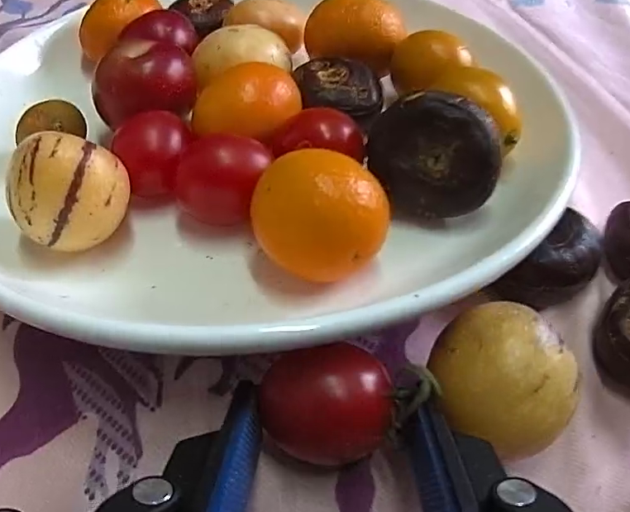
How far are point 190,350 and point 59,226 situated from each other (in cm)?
6.1

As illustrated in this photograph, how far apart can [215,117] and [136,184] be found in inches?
1.32

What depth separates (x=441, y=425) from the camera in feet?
0.322

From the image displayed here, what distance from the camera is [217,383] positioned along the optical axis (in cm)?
13.7

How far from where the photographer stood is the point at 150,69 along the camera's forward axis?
0.168 meters

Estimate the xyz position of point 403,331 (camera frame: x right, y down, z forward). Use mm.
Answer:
(27, 23, 153)

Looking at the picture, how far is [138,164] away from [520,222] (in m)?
0.116

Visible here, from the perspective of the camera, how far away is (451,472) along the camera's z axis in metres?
0.083

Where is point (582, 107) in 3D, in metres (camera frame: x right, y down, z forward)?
(0.148, -0.084, 0.248)

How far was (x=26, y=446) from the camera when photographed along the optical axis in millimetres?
120

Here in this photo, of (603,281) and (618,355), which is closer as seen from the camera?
(618,355)

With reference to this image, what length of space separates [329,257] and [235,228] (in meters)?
0.043

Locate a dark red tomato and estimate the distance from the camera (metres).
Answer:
(326,403), 0.105 metres

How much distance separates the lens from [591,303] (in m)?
0.159

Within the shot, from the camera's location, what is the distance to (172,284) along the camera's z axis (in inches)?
5.58

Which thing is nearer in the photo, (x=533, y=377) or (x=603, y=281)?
(x=533, y=377)

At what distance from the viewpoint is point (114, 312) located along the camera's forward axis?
127mm
